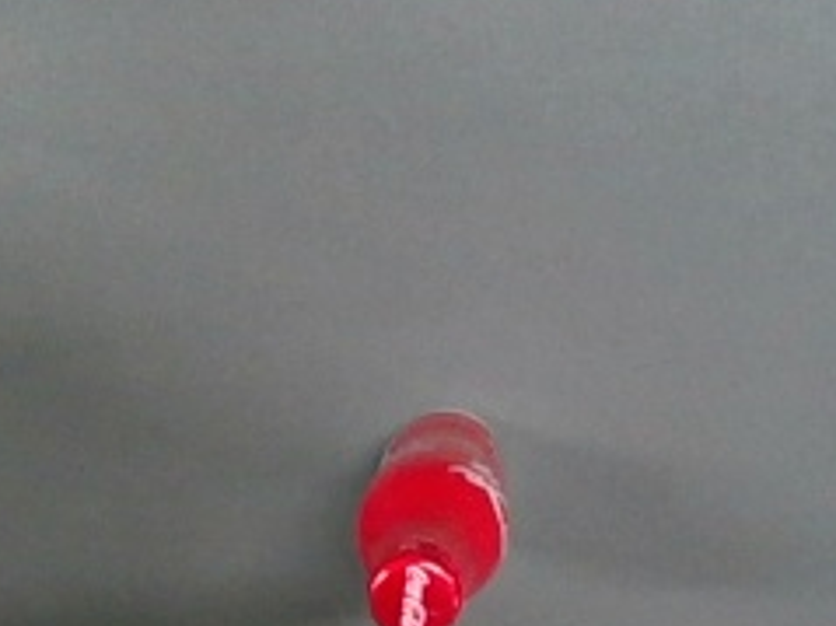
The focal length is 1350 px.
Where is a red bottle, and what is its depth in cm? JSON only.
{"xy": [428, 529], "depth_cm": 41.9}
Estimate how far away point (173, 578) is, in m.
0.597
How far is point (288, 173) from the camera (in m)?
0.553
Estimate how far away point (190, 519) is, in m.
0.590
